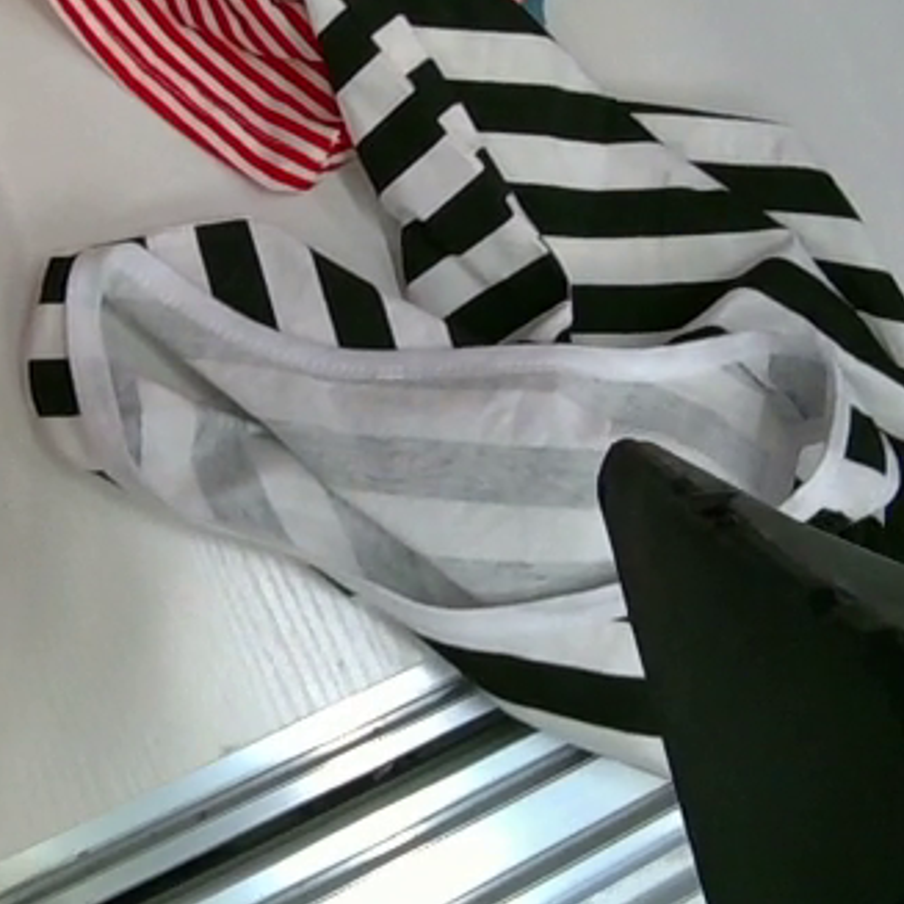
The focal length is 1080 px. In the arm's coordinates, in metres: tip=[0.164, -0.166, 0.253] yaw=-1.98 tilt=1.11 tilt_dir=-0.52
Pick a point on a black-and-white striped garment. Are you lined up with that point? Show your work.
Black-and-white striped garment: at (623, 269)
Going straight down, the gripper lands at: (155, 541)
Error right in the image ≈ 0.180 m
Error up in the image ≈ 0.108 m
Image right, in the arm's axes = (cos(yaw), sin(yaw)) = (cos(-1.98), sin(-1.98)) = (-0.398, -0.917)
Image up, in the arm's axes = (-sin(yaw), cos(yaw)) = (0.917, -0.398)
Move = error right × image right + error up × image up = 0.180 × (-0.398, -0.917) + 0.108 × (0.917, -0.398) = (0.027, -0.208) m
Target = tip + move = (0.164, -0.166) + (0.027, -0.208) = (0.191, -0.374) m
Distance to move = √(0.027² + (-0.208)²) = 0.210 m
Lined up (within 0.02 m)? 0.210 ≥ 0.02, so no
